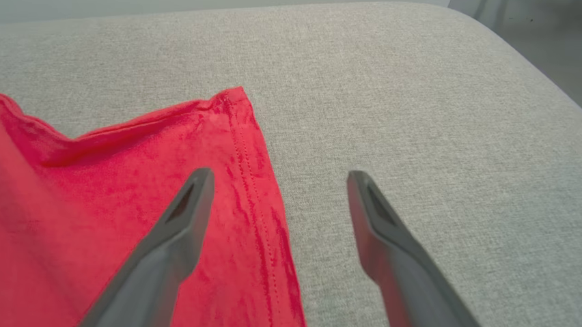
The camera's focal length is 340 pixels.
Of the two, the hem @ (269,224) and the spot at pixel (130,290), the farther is the hem @ (269,224).
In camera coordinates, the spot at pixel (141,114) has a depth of 21.8 cm.
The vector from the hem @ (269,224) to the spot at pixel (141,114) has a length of 12.1 cm.
